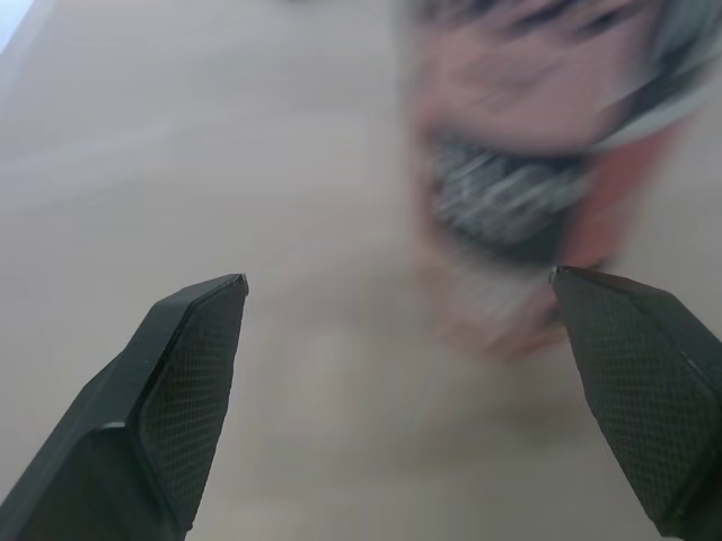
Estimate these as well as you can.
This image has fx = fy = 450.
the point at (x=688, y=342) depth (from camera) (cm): 6.4
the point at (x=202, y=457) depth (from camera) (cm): 7.4
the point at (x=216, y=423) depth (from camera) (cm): 8.1
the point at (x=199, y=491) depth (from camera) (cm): 7.3
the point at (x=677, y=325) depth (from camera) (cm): 6.7
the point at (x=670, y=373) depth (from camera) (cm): 6.3
